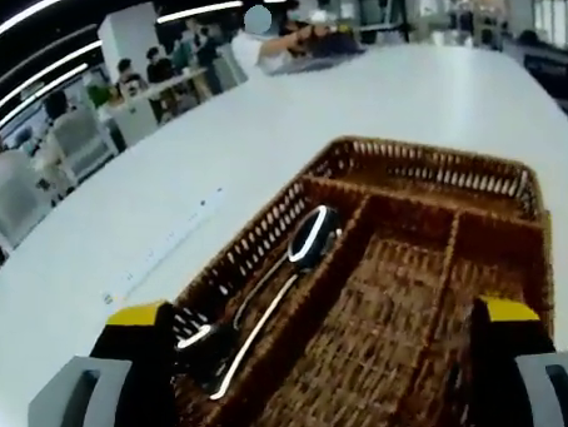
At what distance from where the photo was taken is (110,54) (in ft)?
8.82

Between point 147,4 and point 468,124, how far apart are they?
4.33 meters

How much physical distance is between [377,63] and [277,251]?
36.78 inches

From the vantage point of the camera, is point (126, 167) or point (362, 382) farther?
point (126, 167)

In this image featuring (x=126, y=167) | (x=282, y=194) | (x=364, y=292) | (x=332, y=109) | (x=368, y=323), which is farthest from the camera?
(x=126, y=167)

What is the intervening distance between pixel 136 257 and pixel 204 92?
3.08 metres

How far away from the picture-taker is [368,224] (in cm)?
23.3

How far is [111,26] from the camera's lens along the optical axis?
2.41 metres

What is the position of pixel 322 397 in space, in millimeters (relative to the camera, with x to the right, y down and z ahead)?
(22, 125, 147)

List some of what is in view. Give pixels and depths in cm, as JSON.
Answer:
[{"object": "white desk", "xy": [260, 148], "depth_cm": 46.5}]

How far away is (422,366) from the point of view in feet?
0.45

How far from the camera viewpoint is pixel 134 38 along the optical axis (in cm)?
272.1

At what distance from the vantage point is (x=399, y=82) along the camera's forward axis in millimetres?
612

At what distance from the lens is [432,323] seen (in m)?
0.13

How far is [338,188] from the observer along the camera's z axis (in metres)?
0.25

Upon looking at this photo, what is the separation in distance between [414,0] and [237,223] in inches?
203.55

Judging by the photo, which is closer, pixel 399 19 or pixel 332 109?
pixel 332 109

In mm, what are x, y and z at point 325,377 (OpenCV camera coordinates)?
(26, 114, 158)
